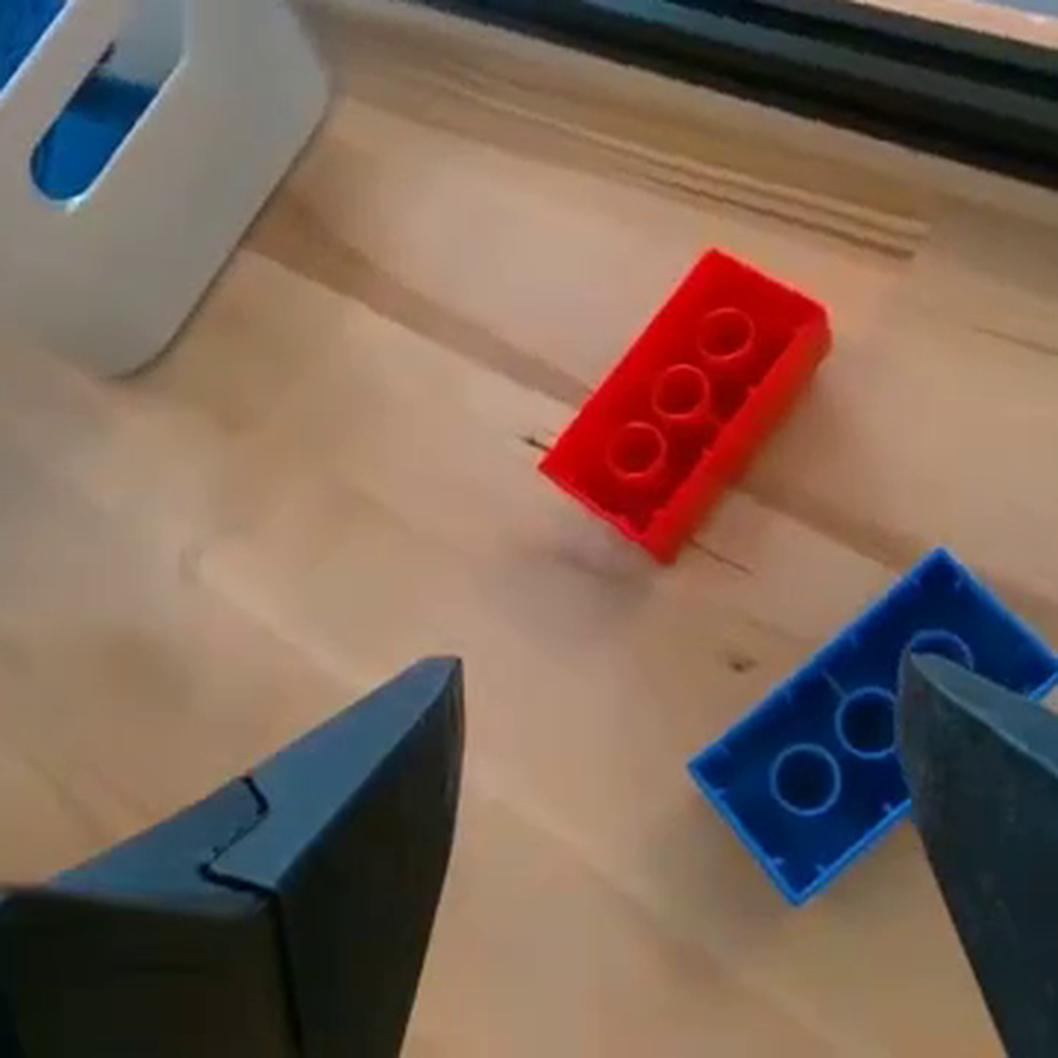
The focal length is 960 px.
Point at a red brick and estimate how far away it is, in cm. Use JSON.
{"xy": [683, 395], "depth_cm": 20.9}
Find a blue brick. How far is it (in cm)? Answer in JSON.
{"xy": [871, 721], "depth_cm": 17.9}
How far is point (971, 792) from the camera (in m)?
0.09
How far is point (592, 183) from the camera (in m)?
0.26
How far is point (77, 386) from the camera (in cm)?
29.1
